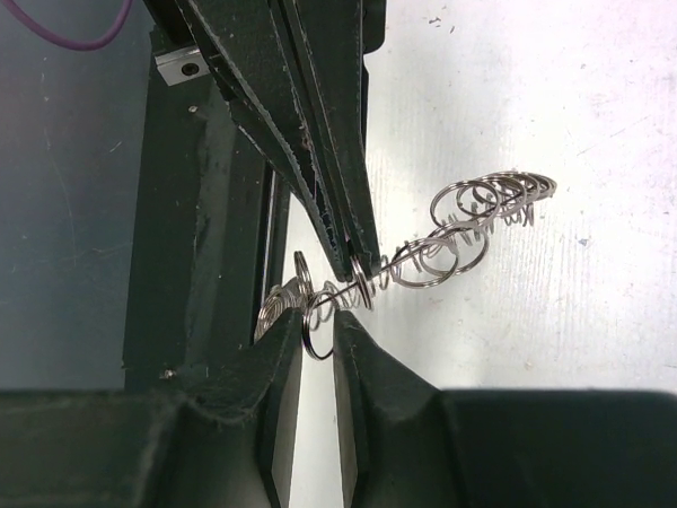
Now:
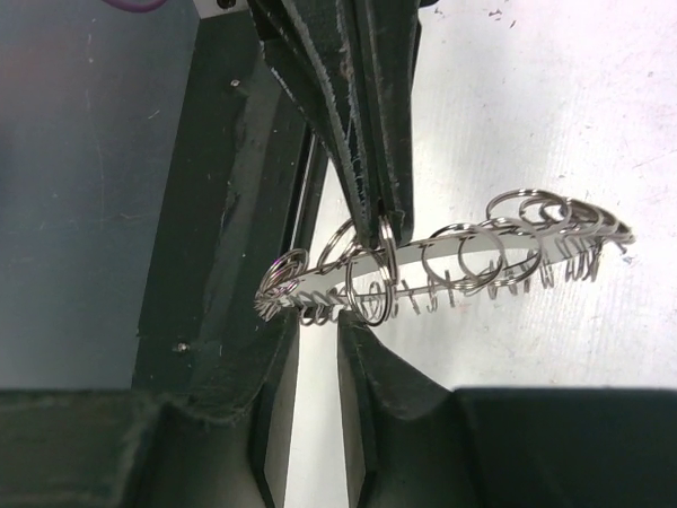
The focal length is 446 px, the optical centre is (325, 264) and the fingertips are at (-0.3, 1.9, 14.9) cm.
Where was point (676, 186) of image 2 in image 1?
[618, 169]
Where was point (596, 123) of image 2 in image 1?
[539, 116]
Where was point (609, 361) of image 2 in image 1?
[577, 339]
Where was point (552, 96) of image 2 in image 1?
[496, 94]
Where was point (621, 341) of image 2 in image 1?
[585, 319]
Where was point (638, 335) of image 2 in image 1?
[600, 312]
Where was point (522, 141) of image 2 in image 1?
[474, 139]
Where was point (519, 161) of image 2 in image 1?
[473, 159]
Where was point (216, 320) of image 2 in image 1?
[199, 343]
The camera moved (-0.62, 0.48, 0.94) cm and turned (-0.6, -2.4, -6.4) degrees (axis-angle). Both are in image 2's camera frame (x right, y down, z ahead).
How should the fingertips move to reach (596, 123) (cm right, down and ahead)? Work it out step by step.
In image 1: (539, 116)
Lens distortion: small
With the camera's turn undone = (539, 116) rotated by (0.6, 2.4, 6.4) degrees = (579, 134)
Parallax in x = 579 - 596 = -17 px
Pixels from centre = 579 - 325 = 254 px
Depth = (focal length · move right - pixels from centre · move ahead) / parallax = (446 · (-0.62) - 254 · 0.94) / (-17) = (-276.52 - 238.76) / (-17) = -515.28 / (-17) = 30.3 cm
Right of the camera ≈ 18.6 cm
Down from the camera ≈ -9.8 cm
Offset = (right, down, depth) - fingertips = (18.6, -9.8, 30.3) - (-0.3, 1.9, 14.9) = (18.9, -11.7, 15.4) cm
Between the fingers? no
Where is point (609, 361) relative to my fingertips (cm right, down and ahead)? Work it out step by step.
In image 1: (577, 339)
Lens distortion: small, but the point shifts too little to triangulate reliably
Depth by eye ≈ 28.4 cm
Right of the camera ≈ 18.3 cm
Down from the camera ≈ 6.3 cm
Offset = (right, down, depth) - fingertips = (18.3, 6.3, 28.4) - (-0.3, 1.9, 14.9) = (18.6, 4.4, 13.5) cm
Between the fingers? no
